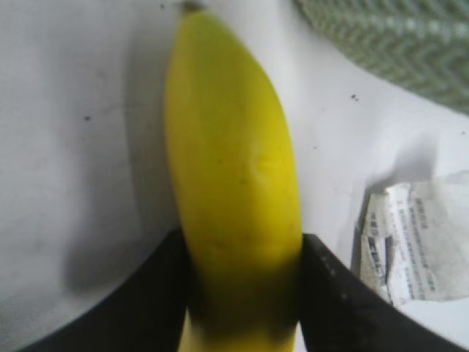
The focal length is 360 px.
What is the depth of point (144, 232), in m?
0.113
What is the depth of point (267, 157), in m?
0.088
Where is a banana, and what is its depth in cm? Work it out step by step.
Position in the image: (230, 152)
Opposite edges: (173, 184), (295, 176)
Apparent size = √((295 − 173)² + (184 − 176)²) = 122 px
Physical size ≈ 3.2 cm
Distance = focal length × physical size ÷ apparent size = 360 × 3.2 ÷ 122 = 9.4 cm
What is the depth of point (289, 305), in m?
0.100
